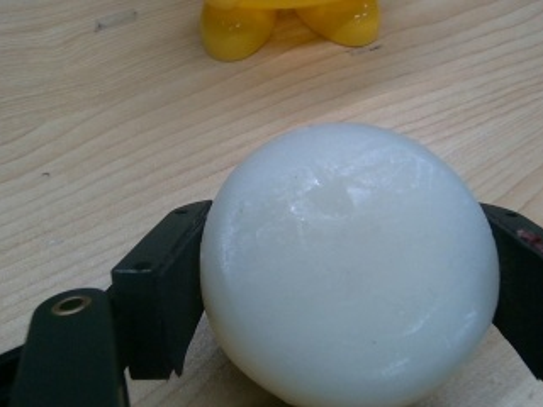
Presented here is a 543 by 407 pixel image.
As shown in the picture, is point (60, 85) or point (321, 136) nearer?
point (321, 136)

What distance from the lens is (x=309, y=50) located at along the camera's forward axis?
0.179 m

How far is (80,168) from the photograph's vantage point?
14.9 cm

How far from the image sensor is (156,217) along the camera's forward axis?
137 mm

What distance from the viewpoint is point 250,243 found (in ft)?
0.244

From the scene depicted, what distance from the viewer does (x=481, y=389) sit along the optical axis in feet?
0.343

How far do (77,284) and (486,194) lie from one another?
5.94 inches

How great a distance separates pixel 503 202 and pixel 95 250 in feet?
0.494

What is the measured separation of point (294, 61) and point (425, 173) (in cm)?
11.7

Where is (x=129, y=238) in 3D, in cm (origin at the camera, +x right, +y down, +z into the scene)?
(-4.9, 1.2, 13.4)

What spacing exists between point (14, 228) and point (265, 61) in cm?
12.2

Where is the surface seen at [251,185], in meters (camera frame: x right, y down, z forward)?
(-0.004, -0.004, 0.079)

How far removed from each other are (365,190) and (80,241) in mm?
105

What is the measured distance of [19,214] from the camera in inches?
5.51

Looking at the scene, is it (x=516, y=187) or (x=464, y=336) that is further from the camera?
(x=516, y=187)

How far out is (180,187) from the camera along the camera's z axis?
0.143m

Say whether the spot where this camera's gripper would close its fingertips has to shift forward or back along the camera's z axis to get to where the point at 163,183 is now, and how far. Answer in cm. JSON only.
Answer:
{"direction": "forward", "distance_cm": 3.2}

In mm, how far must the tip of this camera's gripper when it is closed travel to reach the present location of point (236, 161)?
55

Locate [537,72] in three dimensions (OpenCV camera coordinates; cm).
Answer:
(13.0, -6.5, 16.9)

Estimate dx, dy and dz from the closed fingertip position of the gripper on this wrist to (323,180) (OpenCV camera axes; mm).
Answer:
(-9, -12, -36)

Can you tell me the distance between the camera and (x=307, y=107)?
6.34 inches

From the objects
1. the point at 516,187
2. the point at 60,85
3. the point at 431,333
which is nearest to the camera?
the point at 431,333

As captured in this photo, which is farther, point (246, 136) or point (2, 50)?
point (2, 50)

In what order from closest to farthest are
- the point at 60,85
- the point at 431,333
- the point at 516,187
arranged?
the point at 431,333, the point at 516,187, the point at 60,85

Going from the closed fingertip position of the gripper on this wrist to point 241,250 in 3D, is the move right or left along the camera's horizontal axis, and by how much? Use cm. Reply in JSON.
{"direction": "left", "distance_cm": 2.5}

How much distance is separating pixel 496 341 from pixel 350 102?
0.357ft

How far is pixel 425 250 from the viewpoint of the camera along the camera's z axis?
0.233ft
